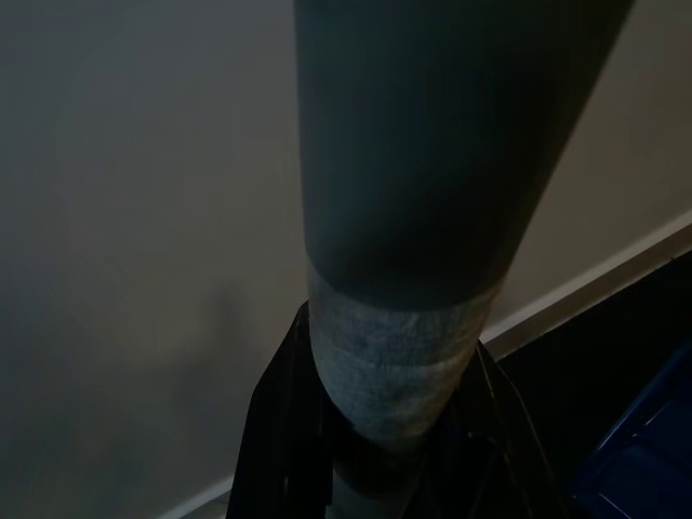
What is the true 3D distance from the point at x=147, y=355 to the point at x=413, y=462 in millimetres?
351 millimeters.
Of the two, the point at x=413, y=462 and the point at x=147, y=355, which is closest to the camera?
The point at x=413, y=462.
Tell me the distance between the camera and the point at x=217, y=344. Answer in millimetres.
389 millimeters.
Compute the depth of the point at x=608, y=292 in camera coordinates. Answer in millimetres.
642 millimeters.
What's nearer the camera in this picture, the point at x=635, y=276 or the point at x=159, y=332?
The point at x=159, y=332.
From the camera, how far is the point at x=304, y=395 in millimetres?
64 millimeters.
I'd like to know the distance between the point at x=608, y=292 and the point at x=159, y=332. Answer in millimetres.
605 millimeters.
